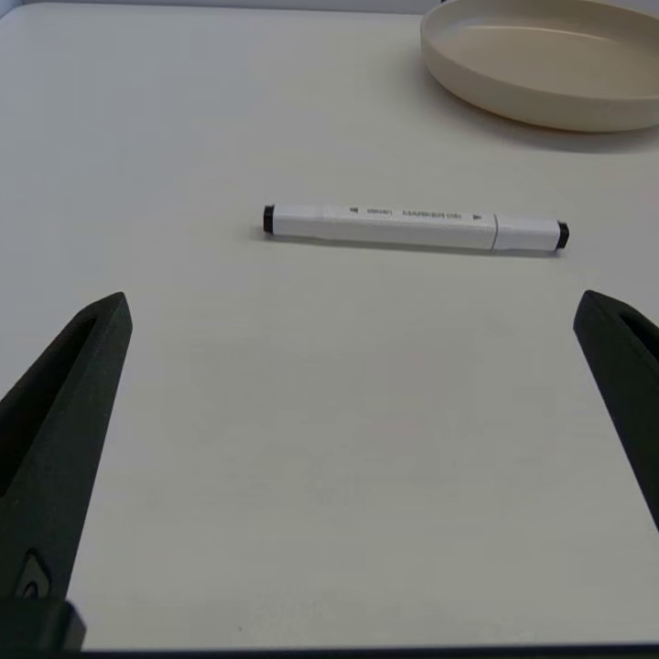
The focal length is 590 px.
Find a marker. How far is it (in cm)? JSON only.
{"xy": [488, 232], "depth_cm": 29.0}
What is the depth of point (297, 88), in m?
0.444
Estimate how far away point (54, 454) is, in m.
0.081
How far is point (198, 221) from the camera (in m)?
0.316
